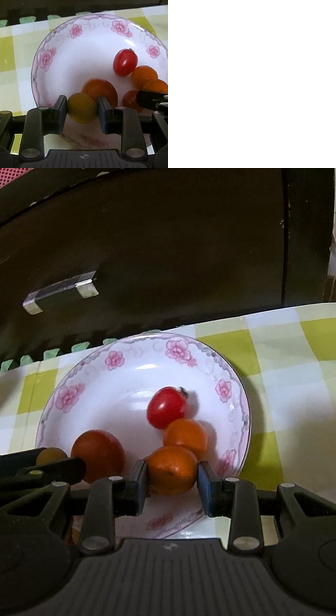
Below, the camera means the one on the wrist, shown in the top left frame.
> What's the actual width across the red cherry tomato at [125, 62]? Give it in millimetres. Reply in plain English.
The red cherry tomato at [125, 62] is roughly 36 mm across.
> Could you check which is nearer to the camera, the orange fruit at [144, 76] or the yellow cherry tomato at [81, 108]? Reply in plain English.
Between the orange fruit at [144, 76] and the yellow cherry tomato at [81, 108], the one that comes first in depth is the yellow cherry tomato.
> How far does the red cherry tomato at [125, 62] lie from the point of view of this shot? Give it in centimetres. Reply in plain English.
The camera is separated from the red cherry tomato at [125, 62] by 21.6 cm.
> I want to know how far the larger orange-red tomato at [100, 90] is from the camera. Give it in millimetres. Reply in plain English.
Along the camera's viewing axis, the larger orange-red tomato at [100, 90] is 173 mm out.
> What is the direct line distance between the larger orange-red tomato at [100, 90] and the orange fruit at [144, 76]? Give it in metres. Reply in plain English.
The actual distance between the larger orange-red tomato at [100, 90] and the orange fruit at [144, 76] is close to 0.066 m.
